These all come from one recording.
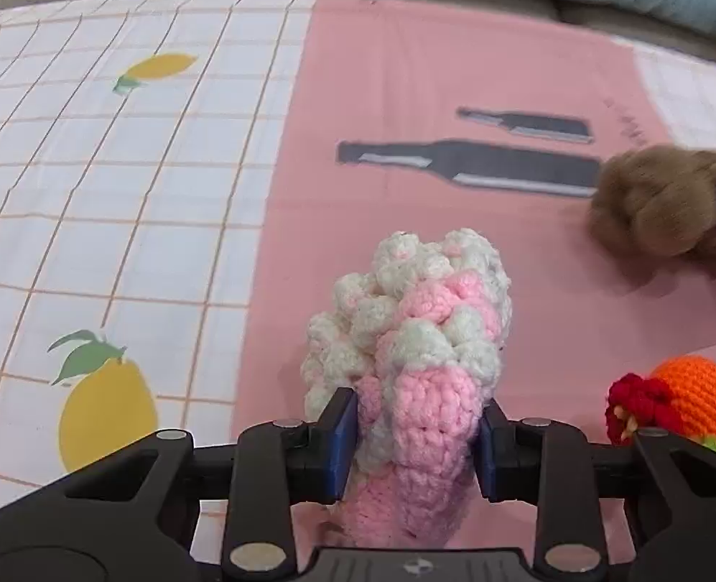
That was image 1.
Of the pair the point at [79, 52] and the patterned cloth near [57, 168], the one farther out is the point at [79, 52].
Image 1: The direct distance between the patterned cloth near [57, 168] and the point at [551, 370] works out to 31.5 cm.
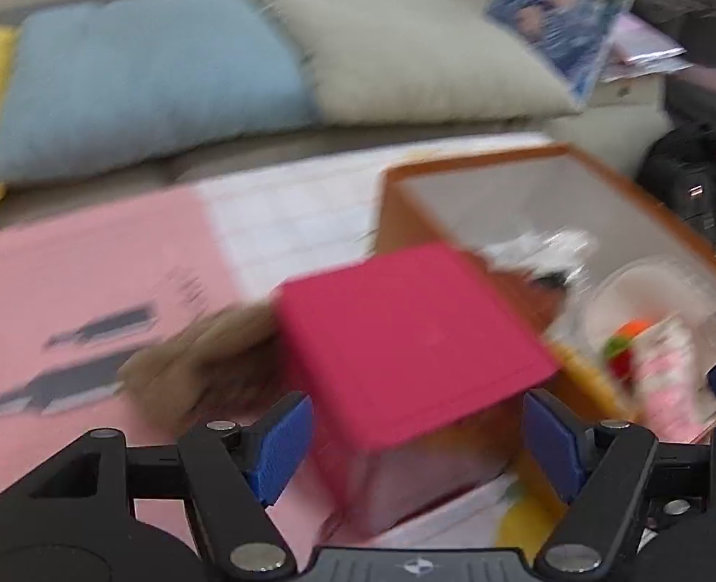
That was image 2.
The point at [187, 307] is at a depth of 45.0 cm.
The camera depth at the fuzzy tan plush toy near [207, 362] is 32.2 cm.
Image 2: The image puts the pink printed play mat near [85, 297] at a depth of 44.3 cm.
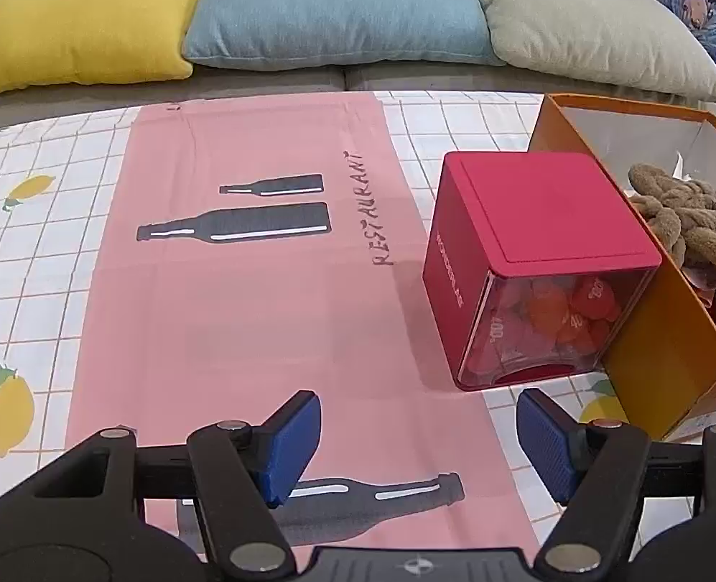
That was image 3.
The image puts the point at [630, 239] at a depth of 31.2 cm.
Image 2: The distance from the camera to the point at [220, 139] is 64.6 cm.
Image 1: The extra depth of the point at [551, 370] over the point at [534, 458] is 14.2 cm.
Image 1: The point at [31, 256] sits 26.0 cm from the camera.
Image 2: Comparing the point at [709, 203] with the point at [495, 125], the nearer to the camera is the point at [495, 125].
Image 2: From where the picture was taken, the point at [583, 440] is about 9.9 cm away.
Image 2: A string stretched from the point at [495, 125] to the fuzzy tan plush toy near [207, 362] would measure 65.4 cm.
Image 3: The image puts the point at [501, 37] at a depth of 67.3 cm.
